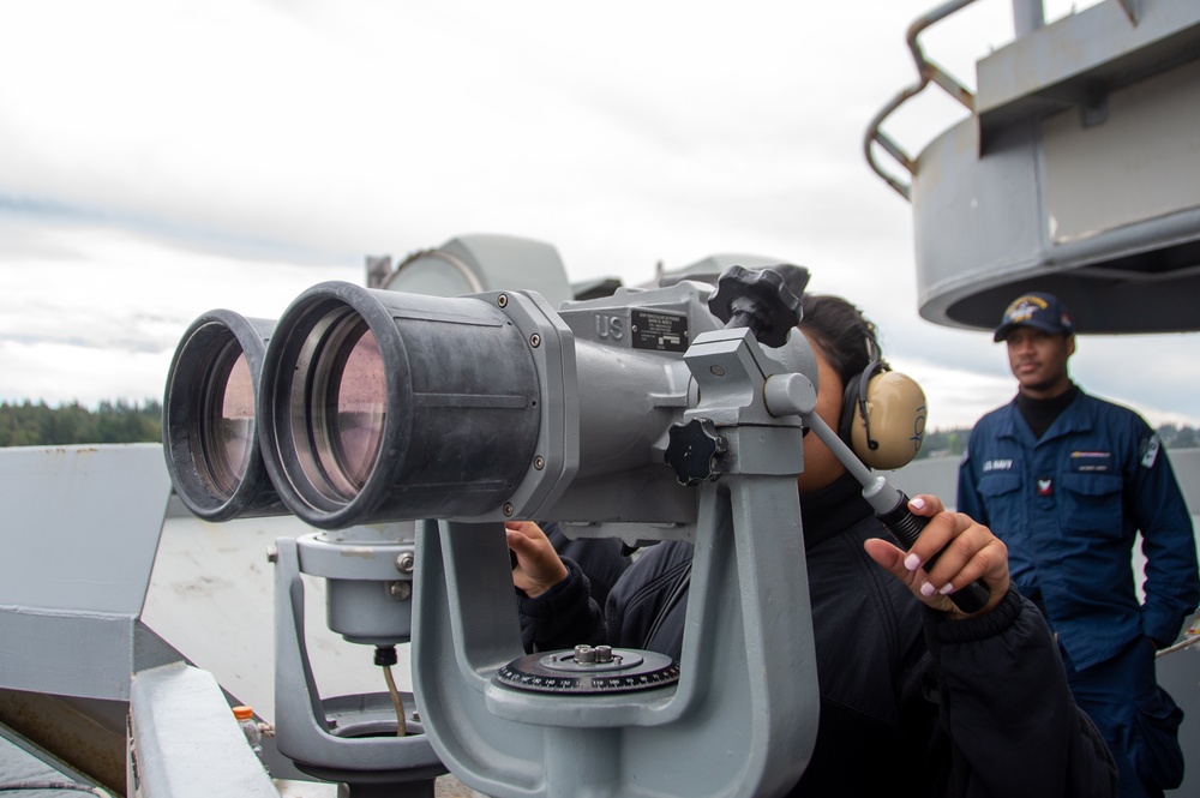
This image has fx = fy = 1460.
1. Need depth of the binocular left lens at (219, 418) from the camera. [m]
1.29 m
2. The large gray binocular at (443, 406) vs the tan headset, which is nearer the lens?
the large gray binocular
3. Camera-to-black rubber grip range (m)?
1.24 m
4. how long is the binocular left lens at (219, 418)
[m]
0.18 m
5. How long is the black rubber grip physically (m)?
0.11 m
